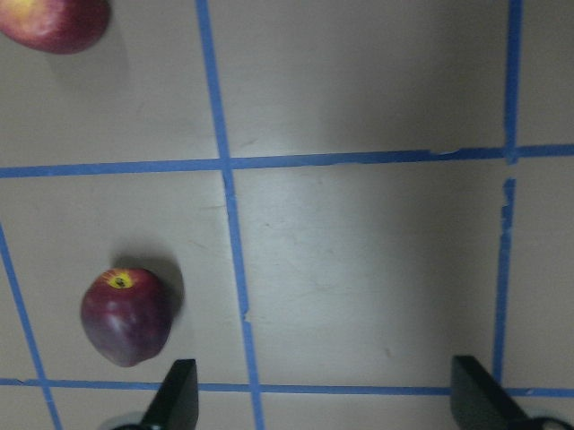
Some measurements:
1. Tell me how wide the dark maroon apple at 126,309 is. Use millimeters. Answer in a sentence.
Side to side, the width of the dark maroon apple at 126,309 is about 73 millimeters.
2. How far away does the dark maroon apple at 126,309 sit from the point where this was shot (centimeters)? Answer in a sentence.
The dark maroon apple at 126,309 appears at a camera distance of 34.2 centimeters.
